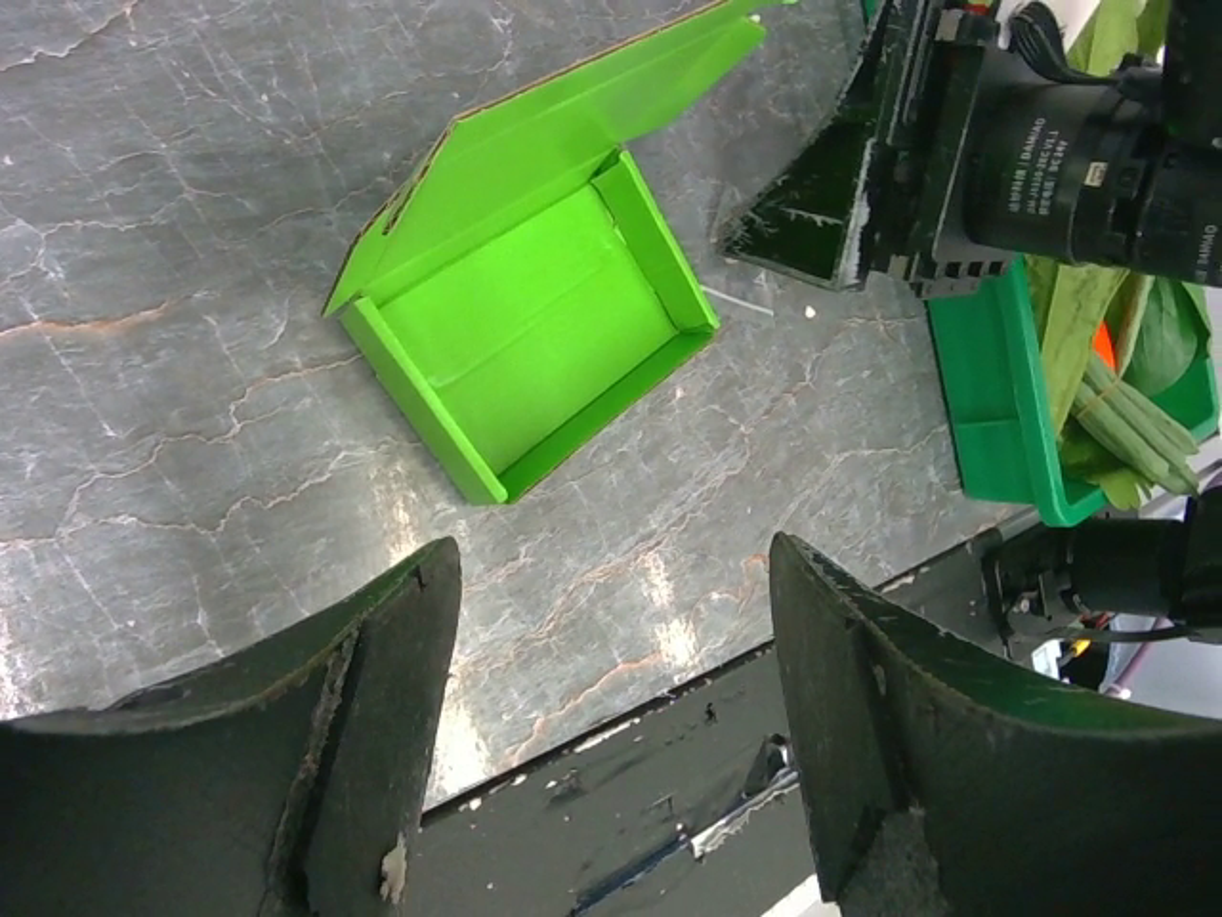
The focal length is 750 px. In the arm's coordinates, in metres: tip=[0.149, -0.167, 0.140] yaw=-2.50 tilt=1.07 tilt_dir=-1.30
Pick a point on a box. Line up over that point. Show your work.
Box: at (520, 295)
Where the gripper would land: (403, 546)
Gap right in the image: about 0.043 m
Gap up in the image: about 0.095 m
Image right, in the arm's axes = (cos(yaw), sin(yaw)) = (cos(-2.50), sin(-2.50)) = (-0.801, -0.598)
Image up, in the arm's axes = (-sin(yaw), cos(yaw)) = (0.598, -0.801)
Move = gap right * image right + gap up * image up = 0.043 * (-0.801, -0.598) + 0.095 * (0.598, -0.801) = (0.022, -0.102) m
Target = tip + move = (0.149, -0.167) + (0.022, -0.102) = (0.171, -0.269) m
Length of the move = sqrt(0.022^2 + (-0.102)^2) = 0.104 m
Lined up before moving (within 0.02 m)? 0.104 >= 0.02, so no
